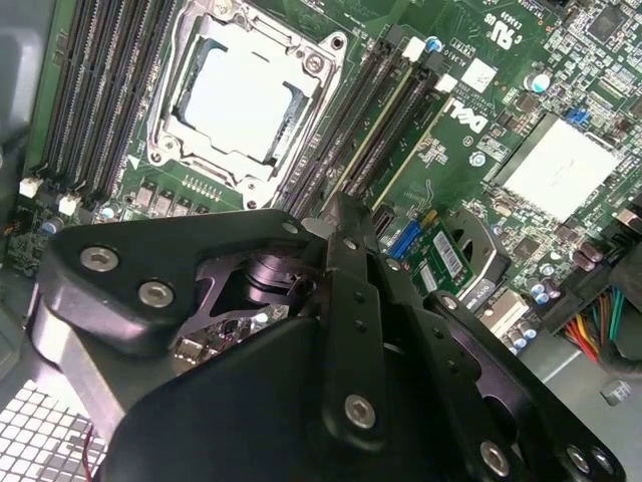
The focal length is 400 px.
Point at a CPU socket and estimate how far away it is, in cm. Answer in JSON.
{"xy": [246, 89], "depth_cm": 18.7}
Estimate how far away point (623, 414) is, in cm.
20.2
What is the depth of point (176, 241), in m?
0.086
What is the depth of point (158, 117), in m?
0.198
